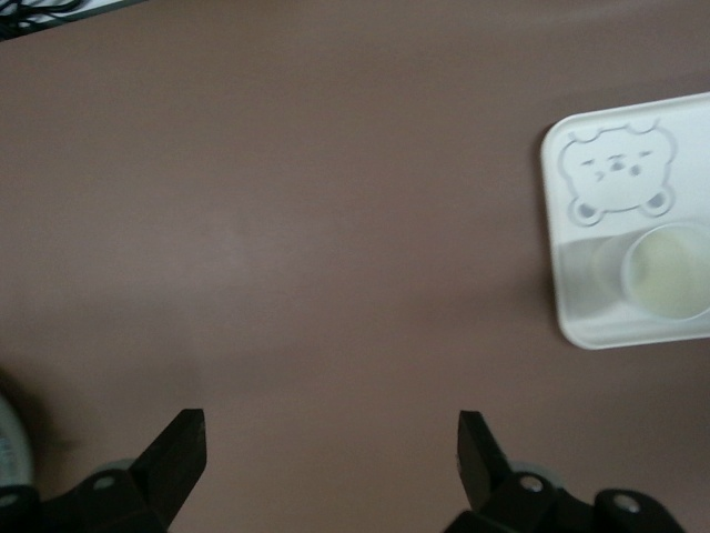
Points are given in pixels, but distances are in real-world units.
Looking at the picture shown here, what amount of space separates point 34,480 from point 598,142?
719mm

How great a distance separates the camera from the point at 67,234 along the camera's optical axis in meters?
0.473

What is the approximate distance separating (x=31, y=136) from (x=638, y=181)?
627 millimetres

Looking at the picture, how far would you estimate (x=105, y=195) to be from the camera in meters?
0.463

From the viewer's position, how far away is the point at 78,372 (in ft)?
1.599

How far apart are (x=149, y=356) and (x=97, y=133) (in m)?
0.248

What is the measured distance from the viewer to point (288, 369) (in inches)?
18.04

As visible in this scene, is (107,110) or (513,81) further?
(107,110)

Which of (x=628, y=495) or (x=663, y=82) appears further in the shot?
(x=663, y=82)

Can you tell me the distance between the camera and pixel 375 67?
420 millimetres

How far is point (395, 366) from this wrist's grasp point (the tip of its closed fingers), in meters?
0.287

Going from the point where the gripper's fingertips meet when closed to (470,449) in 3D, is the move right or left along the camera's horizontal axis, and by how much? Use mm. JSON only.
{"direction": "right", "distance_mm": 45}

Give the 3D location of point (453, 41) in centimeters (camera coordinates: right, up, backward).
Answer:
(9.1, 22.0, -41.0)

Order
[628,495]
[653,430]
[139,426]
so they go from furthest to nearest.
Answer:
[139,426] > [653,430] > [628,495]

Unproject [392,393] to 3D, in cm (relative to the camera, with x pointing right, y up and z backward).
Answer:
(3.5, -12.7, -44.8)

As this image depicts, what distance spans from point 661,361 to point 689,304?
6.0cm

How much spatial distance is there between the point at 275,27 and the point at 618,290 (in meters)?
0.424

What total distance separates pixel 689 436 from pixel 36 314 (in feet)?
2.313

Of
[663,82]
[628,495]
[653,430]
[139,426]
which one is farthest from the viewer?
[139,426]

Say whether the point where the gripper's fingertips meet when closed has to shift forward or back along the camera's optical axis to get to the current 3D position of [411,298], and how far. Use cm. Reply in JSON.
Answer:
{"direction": "forward", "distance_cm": 27.2}

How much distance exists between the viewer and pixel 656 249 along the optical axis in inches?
15.91

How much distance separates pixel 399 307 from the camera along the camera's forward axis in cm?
43.9

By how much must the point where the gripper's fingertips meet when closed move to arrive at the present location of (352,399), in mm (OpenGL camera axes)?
(4, -72, -289)

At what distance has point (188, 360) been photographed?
47.1 cm

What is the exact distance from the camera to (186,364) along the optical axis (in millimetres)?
471

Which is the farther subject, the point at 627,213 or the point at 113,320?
the point at 113,320

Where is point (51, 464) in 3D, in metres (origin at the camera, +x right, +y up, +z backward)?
(-0.362, -0.228, -0.503)
